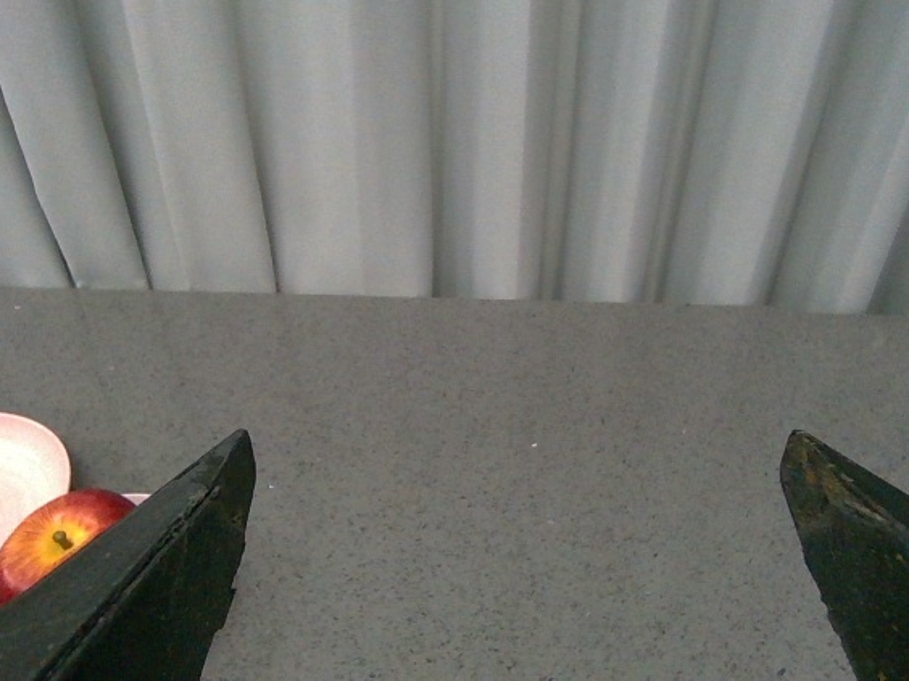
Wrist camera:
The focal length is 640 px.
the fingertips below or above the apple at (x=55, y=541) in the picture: above
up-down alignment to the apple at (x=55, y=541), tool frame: down: 181 millimeters
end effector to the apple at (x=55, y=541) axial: 129 millimeters
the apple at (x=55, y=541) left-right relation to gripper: left
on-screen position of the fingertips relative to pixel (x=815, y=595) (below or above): above
